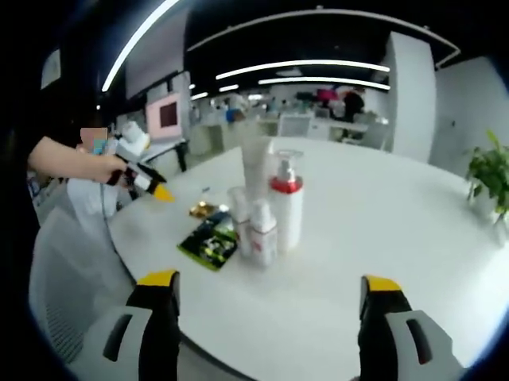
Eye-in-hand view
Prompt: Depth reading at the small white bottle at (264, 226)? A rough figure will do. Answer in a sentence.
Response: It's about 21 cm away.

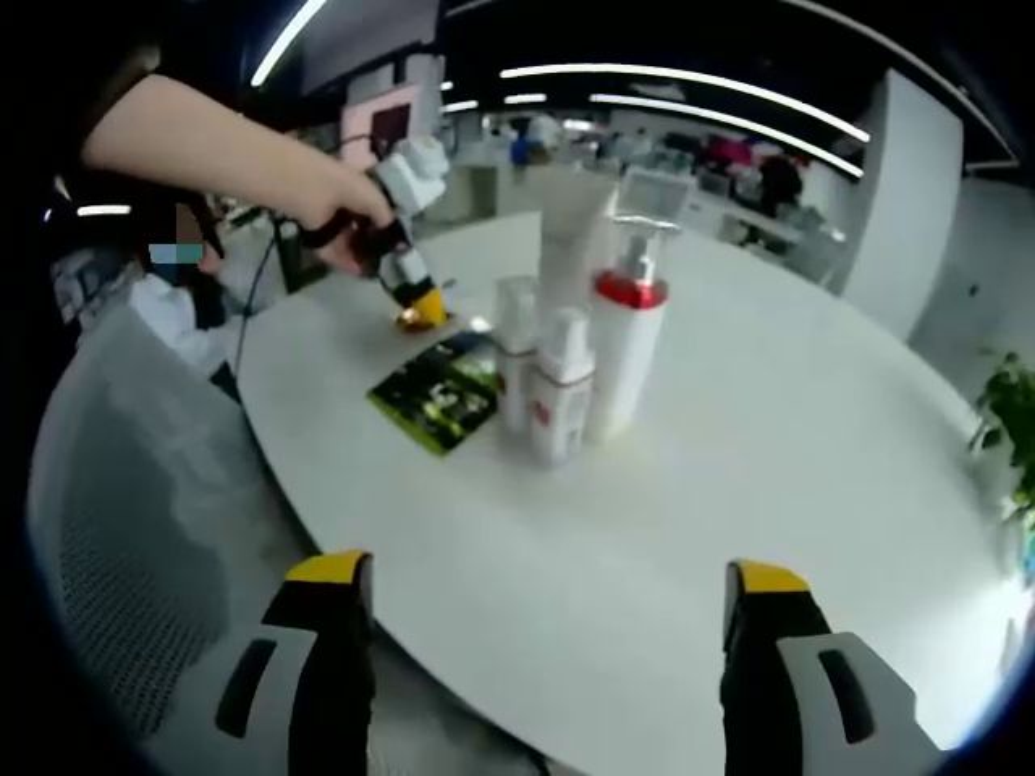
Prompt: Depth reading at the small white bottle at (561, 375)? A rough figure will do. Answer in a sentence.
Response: It's about 19 cm away.

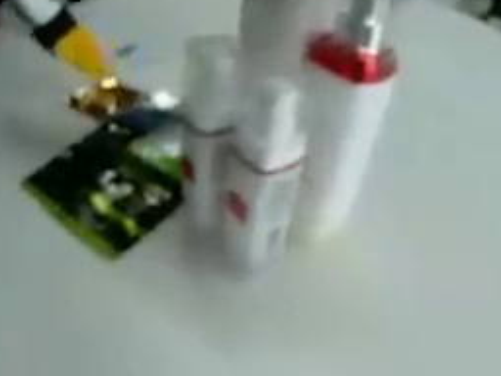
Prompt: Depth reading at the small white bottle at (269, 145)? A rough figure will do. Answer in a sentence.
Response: It's about 18 cm away.

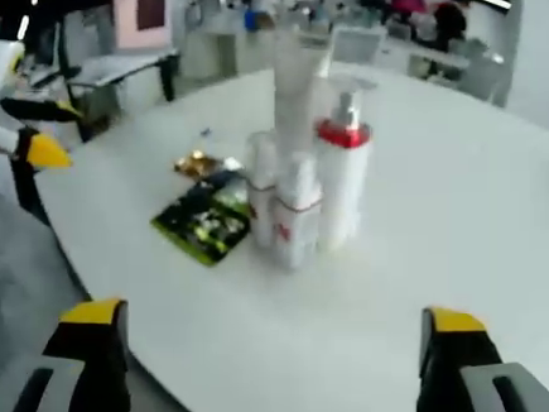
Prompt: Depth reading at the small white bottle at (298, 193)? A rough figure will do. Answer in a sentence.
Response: It's about 19 cm away.

